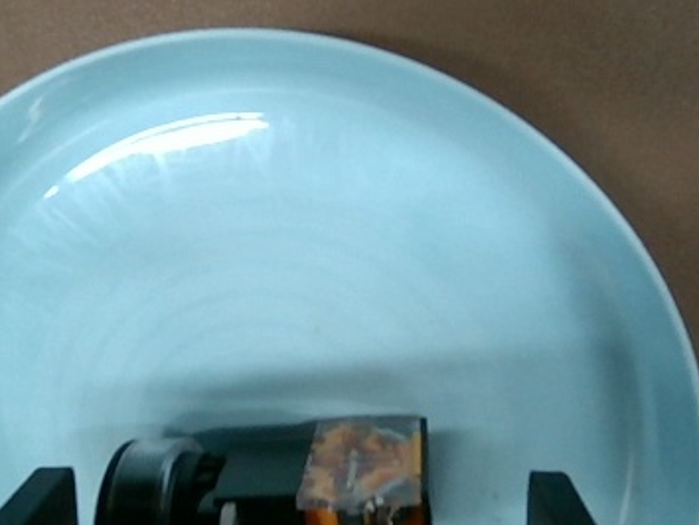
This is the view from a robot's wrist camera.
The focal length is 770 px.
Operator: Give me the range from the camera to the spot at (212,166).
Robot: 16.1 cm.
Operator: Depth reading at the light blue plate @ (305,235)?
Robot: 16.3 cm.
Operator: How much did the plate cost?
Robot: The photo doesn't show what the plate cost.
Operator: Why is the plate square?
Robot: It isn't square; it's round.
Operator: Find the distance between the spot at (433,506) and the camera.
Robot: 17.6 cm.
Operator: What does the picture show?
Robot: A glossy light blue plate sits on a brown surface, with a dark object that has a clear, orange-patterned section at the bottom of the view, between two black gripper tips.
